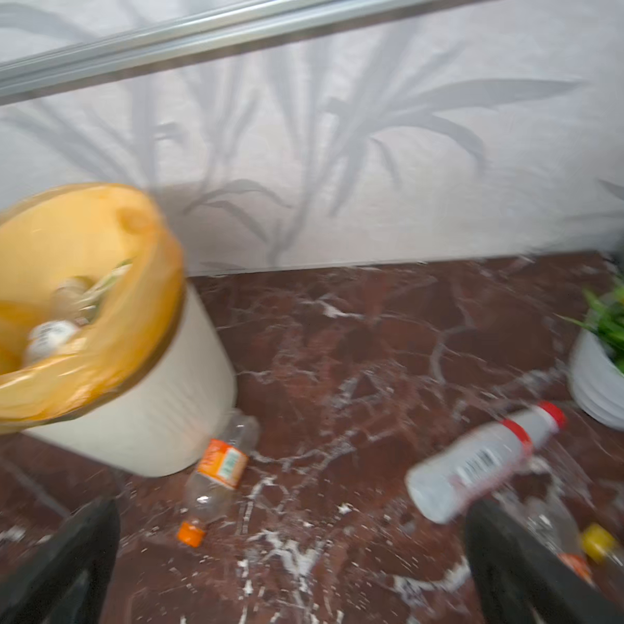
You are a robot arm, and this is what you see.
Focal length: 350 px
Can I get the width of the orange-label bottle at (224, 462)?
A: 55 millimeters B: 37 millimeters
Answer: A
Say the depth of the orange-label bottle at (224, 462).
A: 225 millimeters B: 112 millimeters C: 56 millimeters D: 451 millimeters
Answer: D
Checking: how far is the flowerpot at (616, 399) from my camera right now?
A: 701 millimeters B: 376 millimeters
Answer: B
